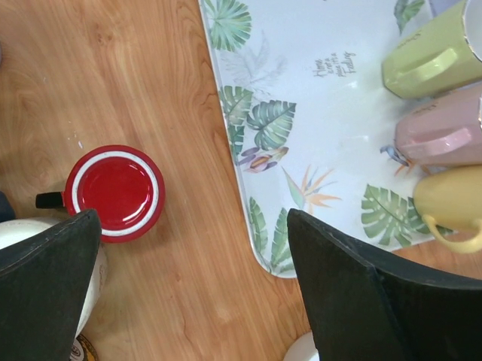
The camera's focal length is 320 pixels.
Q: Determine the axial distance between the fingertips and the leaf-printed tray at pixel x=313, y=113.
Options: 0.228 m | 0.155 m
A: 0.228 m
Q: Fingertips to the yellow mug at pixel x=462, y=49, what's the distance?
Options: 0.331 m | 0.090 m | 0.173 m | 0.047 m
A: 0.331 m
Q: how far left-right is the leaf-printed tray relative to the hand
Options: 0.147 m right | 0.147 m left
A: 0.147 m right
